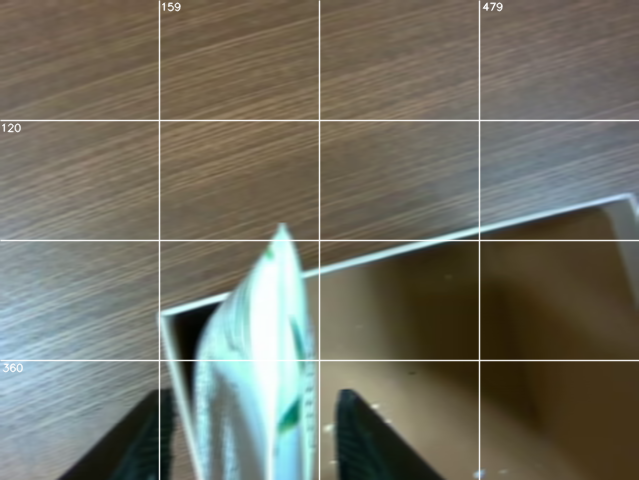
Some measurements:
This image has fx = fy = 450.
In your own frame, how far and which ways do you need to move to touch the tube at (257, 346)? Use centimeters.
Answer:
Right by 0.1 cm, up by 2.2 cm, back by 0.6 cm
